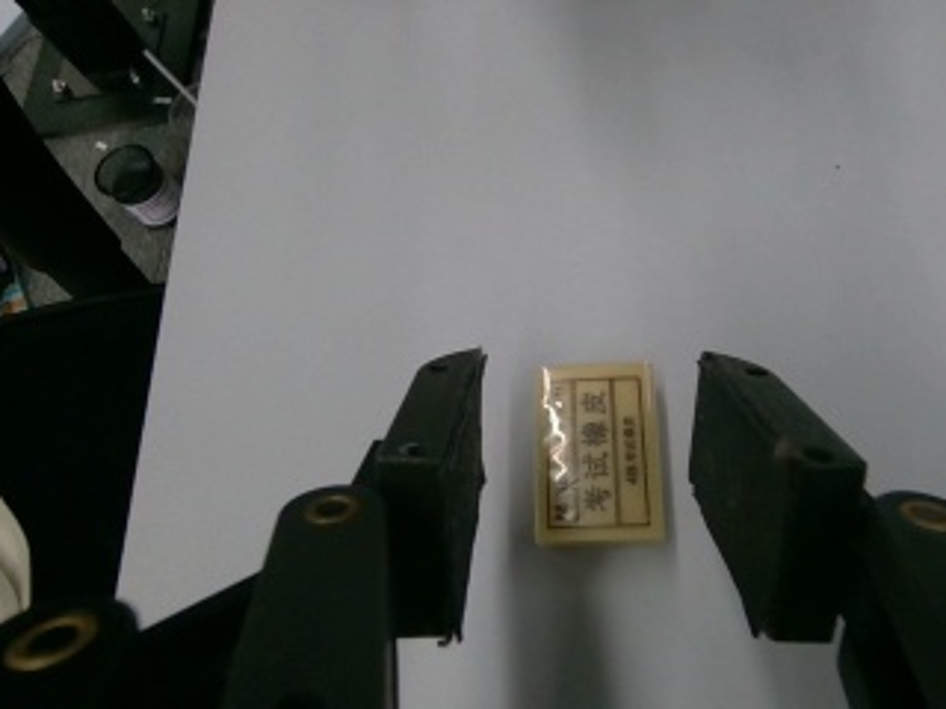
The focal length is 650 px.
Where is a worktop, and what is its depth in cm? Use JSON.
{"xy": [640, 178], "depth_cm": 15.1}
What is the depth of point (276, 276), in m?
0.15
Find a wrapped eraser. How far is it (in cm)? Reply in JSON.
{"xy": [601, 453], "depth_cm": 11.6}
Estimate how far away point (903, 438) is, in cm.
12.3
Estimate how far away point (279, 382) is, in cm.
14.4
